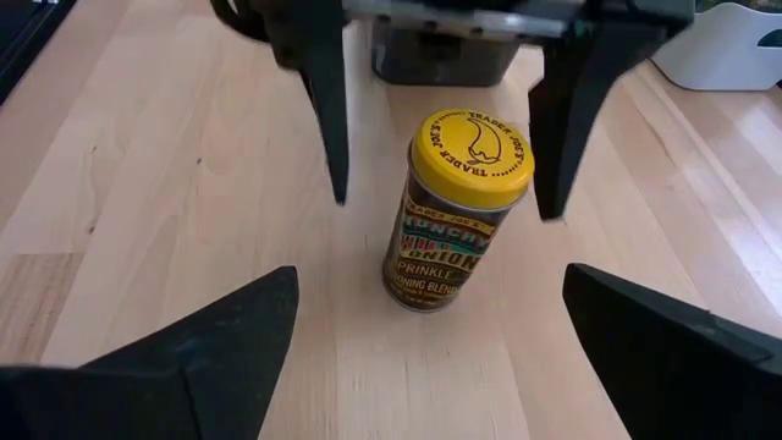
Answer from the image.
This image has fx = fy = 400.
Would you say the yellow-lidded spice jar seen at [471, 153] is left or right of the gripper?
Relative to the gripper, the yellow-lidded spice jar is on the right.
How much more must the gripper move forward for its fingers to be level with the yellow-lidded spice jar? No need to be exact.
The approach-axis offset between the TCP and the yellow-lidded spice jar is 0.05 m.
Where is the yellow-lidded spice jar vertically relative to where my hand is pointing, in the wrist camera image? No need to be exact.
In the tool frame, the up-or-down offset from the tool line to the yellow-lidded spice jar is 0.03 m up.
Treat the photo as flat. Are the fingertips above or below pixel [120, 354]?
In the photo, the fingertips are above pixel [120, 354].
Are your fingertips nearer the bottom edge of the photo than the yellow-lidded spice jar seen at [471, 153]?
Yes.
